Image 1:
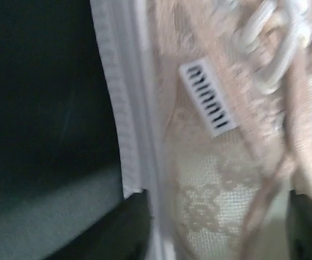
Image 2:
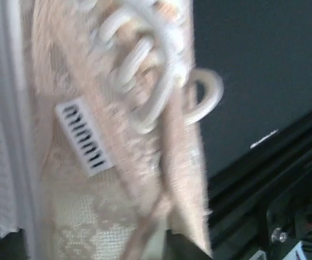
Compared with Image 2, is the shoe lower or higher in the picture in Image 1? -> Higher
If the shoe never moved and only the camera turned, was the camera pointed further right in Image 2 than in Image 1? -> Yes
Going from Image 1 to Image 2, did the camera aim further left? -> No
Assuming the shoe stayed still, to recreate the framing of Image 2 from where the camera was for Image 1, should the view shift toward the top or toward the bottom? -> Toward the top
